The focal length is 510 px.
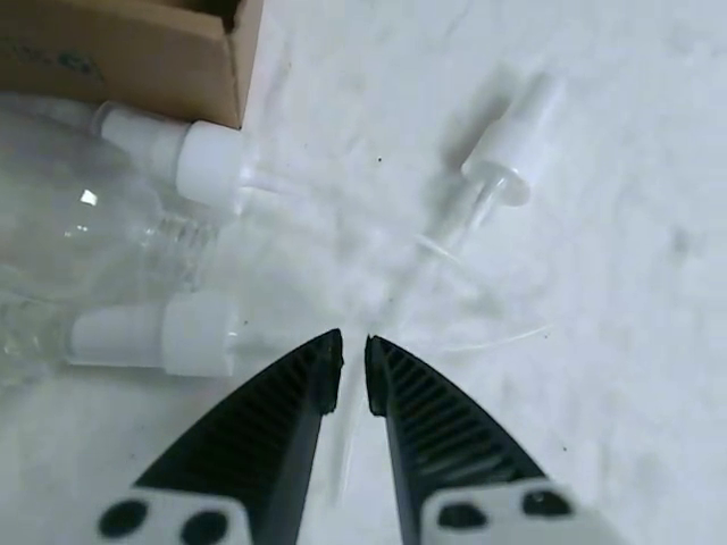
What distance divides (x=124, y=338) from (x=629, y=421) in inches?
6.01

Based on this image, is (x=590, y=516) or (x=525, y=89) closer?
(x=590, y=516)

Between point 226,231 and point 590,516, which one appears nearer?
point 590,516

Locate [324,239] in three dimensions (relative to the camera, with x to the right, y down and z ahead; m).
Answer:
(-0.016, -0.011, 0.164)

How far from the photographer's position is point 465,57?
7.05 inches

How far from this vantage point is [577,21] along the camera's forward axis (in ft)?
0.63

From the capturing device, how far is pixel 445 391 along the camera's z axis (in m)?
0.11

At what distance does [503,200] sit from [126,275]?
11.4 centimetres

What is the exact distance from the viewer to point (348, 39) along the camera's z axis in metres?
0.17

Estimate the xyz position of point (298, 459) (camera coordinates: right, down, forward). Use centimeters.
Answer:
(-1.5, 3.6, 9.8)

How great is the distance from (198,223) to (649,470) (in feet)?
0.52

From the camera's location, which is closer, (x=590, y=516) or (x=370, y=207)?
(x=590, y=516)

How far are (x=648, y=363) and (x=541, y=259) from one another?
4.9 centimetres

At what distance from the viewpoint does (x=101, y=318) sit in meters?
0.14

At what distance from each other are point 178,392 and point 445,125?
119mm

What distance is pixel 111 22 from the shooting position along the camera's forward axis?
0.10 metres

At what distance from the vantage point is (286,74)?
160mm

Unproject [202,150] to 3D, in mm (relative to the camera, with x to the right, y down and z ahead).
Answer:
(-45, -32, 135)

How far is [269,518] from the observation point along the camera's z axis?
0.258 feet

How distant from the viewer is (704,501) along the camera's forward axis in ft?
0.53

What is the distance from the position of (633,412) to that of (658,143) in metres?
0.10
